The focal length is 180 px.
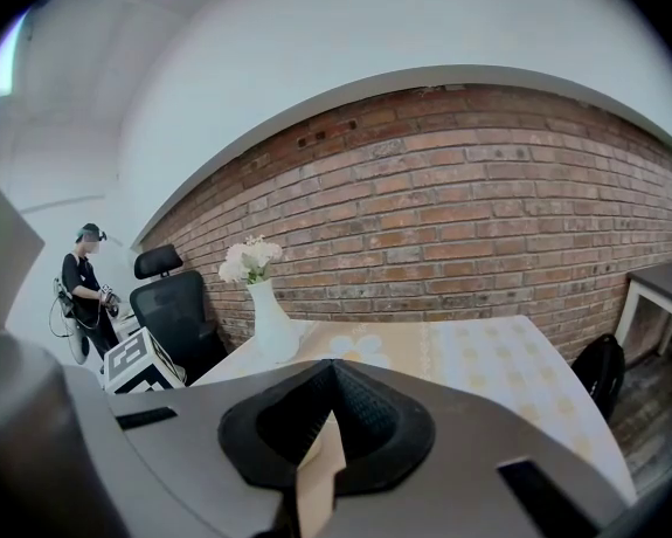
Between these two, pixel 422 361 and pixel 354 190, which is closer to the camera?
pixel 422 361

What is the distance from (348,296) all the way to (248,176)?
2.259ft

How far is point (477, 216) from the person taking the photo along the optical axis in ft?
1.52

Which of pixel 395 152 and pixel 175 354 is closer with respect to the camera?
pixel 395 152

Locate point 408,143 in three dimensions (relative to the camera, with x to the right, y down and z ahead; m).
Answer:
(0.231, -0.400, 0.476)

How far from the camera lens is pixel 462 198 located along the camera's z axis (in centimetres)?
46.7

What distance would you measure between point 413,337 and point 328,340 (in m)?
0.22

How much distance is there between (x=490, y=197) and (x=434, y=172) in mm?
196

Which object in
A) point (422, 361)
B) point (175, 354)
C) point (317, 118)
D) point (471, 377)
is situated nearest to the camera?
point (471, 377)

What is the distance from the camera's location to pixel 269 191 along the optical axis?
2.235 feet

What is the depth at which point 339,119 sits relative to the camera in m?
0.52

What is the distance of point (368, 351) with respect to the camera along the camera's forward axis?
389 millimetres

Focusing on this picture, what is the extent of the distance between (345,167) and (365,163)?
0.07 meters

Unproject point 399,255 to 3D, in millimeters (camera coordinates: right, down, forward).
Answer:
(214, -46, 581)

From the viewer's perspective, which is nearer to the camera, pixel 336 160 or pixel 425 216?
pixel 425 216

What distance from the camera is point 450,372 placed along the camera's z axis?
0.27 metres

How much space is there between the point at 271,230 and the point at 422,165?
621 mm

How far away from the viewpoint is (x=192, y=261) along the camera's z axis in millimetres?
1017

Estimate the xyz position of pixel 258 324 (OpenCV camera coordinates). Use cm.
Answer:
(-18.2, 13.1, 38.7)

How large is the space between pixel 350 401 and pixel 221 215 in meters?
1.01

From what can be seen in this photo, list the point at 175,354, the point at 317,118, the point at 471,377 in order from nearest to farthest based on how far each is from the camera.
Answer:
the point at 471,377
the point at 317,118
the point at 175,354

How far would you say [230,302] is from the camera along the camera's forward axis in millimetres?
959

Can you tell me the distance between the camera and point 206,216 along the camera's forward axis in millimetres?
859
